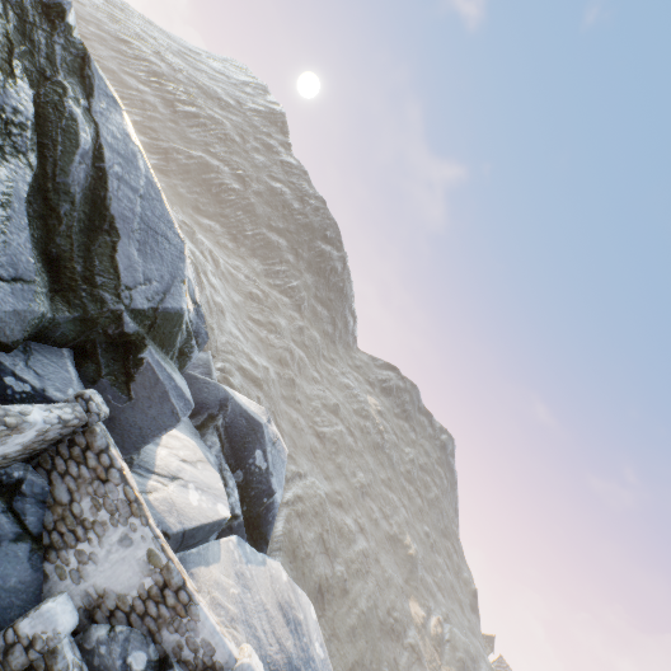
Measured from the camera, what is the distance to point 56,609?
743 cm

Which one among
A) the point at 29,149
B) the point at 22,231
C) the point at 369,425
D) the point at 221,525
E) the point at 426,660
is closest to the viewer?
the point at 22,231

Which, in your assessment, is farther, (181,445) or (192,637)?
(181,445)

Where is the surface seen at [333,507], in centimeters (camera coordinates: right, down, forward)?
(-41, 1945, 4749)

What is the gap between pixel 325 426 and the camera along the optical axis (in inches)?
2404

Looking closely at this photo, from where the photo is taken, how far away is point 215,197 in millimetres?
74101

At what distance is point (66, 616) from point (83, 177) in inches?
385

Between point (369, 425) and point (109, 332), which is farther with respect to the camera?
point (369, 425)

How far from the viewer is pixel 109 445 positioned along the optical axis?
8567 mm

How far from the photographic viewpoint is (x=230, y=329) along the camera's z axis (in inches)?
1841

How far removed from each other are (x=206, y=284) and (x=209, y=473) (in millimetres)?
33996

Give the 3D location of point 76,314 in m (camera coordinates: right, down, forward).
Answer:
(-6.35, -0.53, 9.69)

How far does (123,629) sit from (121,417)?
15.6 ft

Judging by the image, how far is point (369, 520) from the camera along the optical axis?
2214 inches

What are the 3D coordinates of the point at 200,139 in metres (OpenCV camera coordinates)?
(-26.60, -38.37, 76.21)

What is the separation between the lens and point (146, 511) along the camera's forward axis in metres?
8.61

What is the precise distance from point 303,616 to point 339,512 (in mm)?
34362

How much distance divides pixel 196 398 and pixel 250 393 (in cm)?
2255

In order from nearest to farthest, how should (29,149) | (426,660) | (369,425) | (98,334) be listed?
(29,149), (98,334), (426,660), (369,425)

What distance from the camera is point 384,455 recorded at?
7973 cm

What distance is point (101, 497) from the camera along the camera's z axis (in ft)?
27.5

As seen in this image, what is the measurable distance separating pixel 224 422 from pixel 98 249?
32.1 feet

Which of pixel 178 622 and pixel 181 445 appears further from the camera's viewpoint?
pixel 181 445
